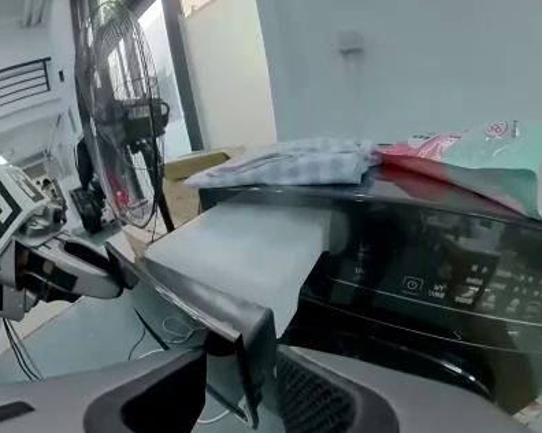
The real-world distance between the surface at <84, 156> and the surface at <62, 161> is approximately 1.8 m.
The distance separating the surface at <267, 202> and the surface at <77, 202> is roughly 4.1 m.
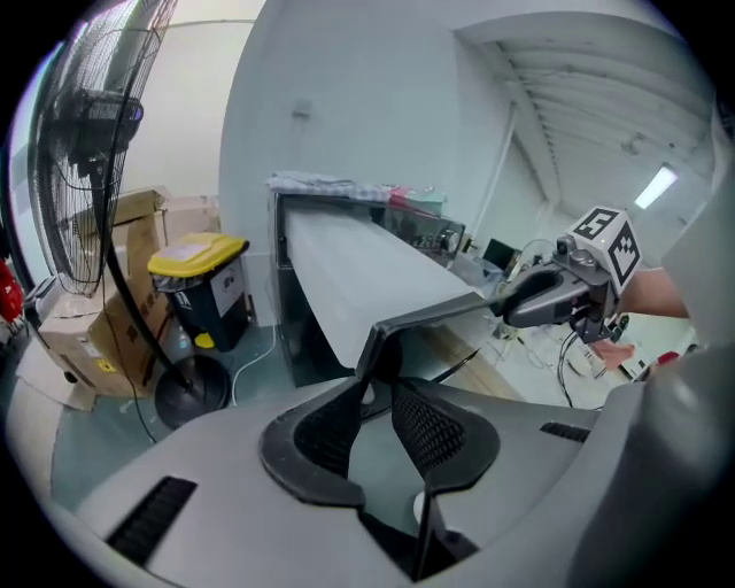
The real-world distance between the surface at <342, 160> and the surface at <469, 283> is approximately 1.5 m.
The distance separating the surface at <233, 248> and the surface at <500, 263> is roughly 2.9 m.
